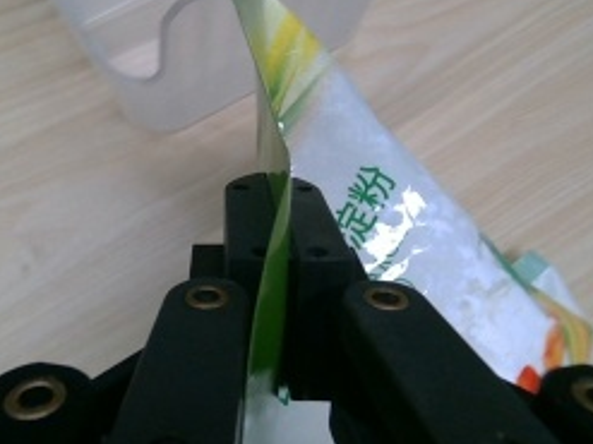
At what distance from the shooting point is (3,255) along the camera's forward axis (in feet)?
0.690

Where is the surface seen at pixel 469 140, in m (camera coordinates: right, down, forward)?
(0.081, -0.039, 0.260)

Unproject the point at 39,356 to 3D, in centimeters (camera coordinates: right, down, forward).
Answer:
(-10.3, 5.4, 19.8)

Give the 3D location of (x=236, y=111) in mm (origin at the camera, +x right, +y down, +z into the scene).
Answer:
(-29, -53, 250)

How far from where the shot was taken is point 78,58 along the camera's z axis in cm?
25.1

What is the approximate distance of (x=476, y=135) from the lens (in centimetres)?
26.1

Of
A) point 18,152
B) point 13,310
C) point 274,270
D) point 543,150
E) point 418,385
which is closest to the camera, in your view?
point 418,385

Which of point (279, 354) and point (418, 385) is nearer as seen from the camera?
point (418, 385)

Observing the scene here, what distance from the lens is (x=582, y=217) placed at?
0.251m

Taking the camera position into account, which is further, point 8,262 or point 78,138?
point 78,138

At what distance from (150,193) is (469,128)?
15.5cm

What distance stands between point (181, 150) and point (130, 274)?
0.063m

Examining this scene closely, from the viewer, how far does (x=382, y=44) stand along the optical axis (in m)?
0.275

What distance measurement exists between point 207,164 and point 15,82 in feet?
0.348

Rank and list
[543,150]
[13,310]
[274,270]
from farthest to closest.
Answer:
[543,150] → [13,310] → [274,270]

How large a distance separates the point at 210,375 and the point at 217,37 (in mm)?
155

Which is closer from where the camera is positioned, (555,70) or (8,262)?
(8,262)

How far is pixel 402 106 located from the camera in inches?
10.32

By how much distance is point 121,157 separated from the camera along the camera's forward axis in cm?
23.4

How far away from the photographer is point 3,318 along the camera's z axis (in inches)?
7.92

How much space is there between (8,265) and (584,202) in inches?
10.17

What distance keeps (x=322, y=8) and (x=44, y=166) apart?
142mm

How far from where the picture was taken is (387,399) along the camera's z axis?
0.064 meters
